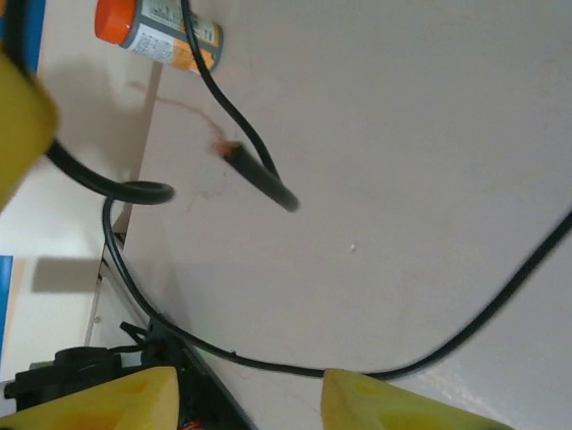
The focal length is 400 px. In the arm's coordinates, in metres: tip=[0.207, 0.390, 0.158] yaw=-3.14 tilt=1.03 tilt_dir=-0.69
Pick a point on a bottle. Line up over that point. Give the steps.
Bottle: pixel (157, 31)
Going straight down, the gripper lands at: (500, 342)
Gap right in the image ≈ -0.228 m
Gap up in the image ≈ 0.247 m
Image right, in the arm's axes = (cos(yaw), sin(yaw)) = (cos(-3.14), sin(-3.14)) = (-1.000, -0.002)
Image up, in the arm's axes = (-sin(yaw), cos(yaw)) = (0.002, -1.000)
Move = gap right * image right + gap up * image up = -0.228 * (-1.000, -0.002) + 0.247 * (0.002, -1.000) = (0.228, -0.247) m
Target = tip + move = (0.207, 0.390) + (0.228, -0.247) = (0.435, 0.143) m
Distance to move = sqrt(0.228^2 + (-0.247)^2) = 0.336 m
Lined up to begin with (within 0.02 m)? 0.336 >= 0.02, so no
